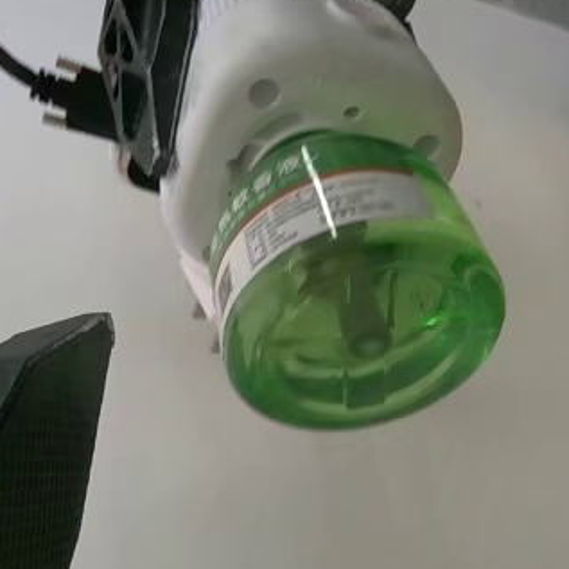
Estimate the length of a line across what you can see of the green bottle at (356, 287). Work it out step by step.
Actual size ≈ 5.5 cm
Edges: (331, 132), (379, 421)
Apparent size = √((379 - 331)² + (421 - 132)²) = 293 px
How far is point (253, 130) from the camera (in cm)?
13.2
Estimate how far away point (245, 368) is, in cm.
12.1
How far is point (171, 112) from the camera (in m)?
0.145
